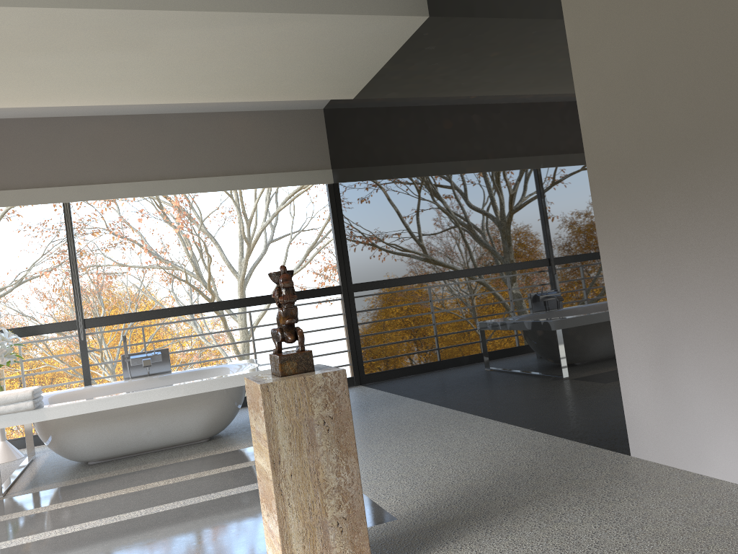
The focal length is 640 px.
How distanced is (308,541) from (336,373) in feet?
1.75

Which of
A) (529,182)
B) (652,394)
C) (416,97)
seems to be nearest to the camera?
(652,394)

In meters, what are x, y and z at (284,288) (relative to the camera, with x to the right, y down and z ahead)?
(-0.29, 0.06, 2.19)

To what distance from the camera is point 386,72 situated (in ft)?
17.1

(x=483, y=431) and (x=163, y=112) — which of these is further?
(x=163, y=112)

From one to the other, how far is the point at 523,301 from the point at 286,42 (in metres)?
2.46

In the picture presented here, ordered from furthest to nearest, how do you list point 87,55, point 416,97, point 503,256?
point 416,97 → point 87,55 → point 503,256

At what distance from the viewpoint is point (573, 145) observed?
10.4 ft

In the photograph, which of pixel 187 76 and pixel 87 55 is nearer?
pixel 87 55

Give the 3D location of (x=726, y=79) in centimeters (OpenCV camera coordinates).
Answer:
(131, -70, 235)

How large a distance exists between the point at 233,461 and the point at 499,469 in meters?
1.80

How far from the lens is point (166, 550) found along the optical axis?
2643 mm

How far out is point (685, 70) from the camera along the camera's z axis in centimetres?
251

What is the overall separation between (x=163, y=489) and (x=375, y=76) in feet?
11.9

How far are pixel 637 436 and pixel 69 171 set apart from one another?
5.35 metres

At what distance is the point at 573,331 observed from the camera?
3346mm

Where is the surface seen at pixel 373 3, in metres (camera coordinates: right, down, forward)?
(0.03, -1.79, 4.29)

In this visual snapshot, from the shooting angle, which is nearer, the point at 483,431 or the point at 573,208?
the point at 573,208

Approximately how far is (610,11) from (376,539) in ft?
8.04

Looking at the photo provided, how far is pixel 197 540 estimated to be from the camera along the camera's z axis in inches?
107

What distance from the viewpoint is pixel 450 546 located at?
2.29 meters

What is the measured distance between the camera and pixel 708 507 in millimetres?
2316

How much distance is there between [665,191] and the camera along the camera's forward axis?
2669 millimetres
